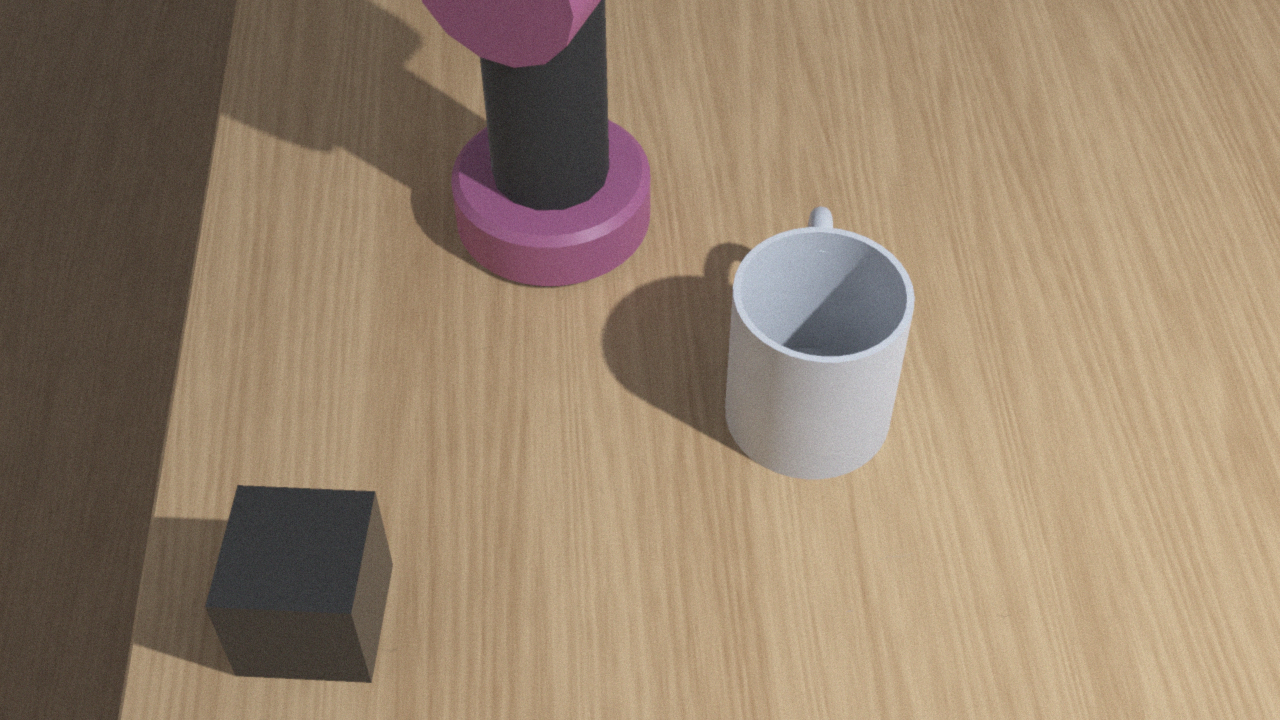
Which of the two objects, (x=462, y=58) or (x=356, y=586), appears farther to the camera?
(x=462, y=58)

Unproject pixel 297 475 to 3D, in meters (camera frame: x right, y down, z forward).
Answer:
(-0.151, 0.051, 0.681)

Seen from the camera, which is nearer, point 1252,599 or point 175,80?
point 1252,599

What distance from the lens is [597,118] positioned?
708 millimetres

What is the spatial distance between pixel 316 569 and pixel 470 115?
0.323 meters

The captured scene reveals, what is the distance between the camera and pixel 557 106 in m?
0.684

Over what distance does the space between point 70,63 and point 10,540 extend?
2.429 feet

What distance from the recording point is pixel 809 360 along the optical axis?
61.6 cm

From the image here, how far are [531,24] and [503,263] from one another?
0.146 m

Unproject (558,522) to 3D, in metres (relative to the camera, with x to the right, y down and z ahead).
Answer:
(-0.035, 0.070, 0.665)

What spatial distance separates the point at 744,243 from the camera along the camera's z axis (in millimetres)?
769

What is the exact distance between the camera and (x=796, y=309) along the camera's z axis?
2.293ft

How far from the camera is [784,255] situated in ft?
2.190

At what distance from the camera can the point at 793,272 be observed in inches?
26.72

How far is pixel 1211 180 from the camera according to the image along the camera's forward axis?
31.34 inches

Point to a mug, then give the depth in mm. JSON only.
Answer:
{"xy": [824, 316], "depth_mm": 702}

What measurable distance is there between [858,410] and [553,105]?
0.191m

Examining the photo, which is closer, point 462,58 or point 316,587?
point 316,587
